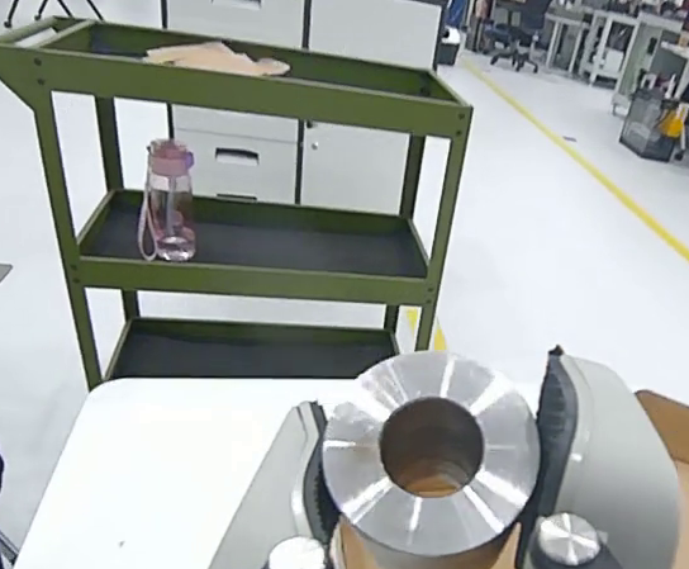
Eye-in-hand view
What's the range from the camera to point (270, 308)? I need it in meters. ~1.89 meters.
What's the spatial distance between point (270, 308) and point (485, 75)? I need it in meters. ~4.12 meters.
Does point (661, 34) lie farther from the camera than point (447, 289)? Reply YES or NO. YES.
I need to know which is nearer the camera, point (196, 10) or point (169, 281). Point (169, 281).
Estimate depth: point (485, 75). I need it in meters. ~5.32 meters.
